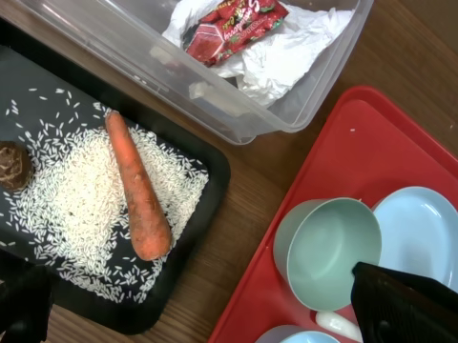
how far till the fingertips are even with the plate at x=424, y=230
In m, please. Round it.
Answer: 0.27 m
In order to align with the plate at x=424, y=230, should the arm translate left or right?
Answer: right
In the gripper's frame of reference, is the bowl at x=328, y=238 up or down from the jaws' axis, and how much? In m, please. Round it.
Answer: 0.16 m down
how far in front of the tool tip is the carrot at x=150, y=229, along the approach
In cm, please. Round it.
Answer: 16 cm
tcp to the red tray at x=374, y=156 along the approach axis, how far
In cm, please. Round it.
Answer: 30 cm
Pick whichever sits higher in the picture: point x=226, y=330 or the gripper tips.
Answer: the gripper tips
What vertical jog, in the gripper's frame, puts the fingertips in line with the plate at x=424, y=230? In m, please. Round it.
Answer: 0.18 m down
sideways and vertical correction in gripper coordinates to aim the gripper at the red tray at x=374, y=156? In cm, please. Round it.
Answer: 22 cm to the right / 9 cm down
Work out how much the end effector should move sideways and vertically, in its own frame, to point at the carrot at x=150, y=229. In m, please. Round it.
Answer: 0.05 m to the left / 0.10 m down
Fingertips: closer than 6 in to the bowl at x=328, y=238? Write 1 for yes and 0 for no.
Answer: 0
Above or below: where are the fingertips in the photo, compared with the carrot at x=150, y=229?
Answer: below
